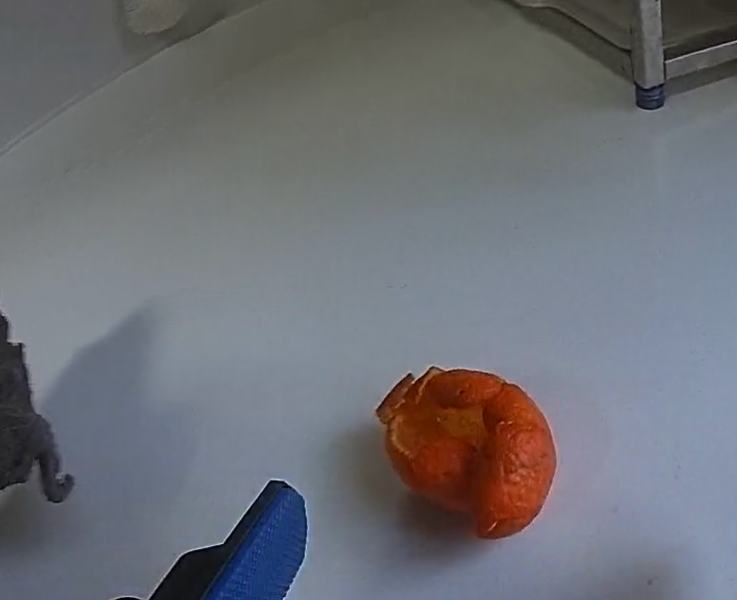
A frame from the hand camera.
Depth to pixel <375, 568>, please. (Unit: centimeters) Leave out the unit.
13.8
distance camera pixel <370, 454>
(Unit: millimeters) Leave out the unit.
161
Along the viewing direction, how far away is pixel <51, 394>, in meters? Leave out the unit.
0.234
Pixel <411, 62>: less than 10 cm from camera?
no
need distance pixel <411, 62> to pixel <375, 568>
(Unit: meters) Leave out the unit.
0.261
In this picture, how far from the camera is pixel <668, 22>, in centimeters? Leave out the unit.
21.6
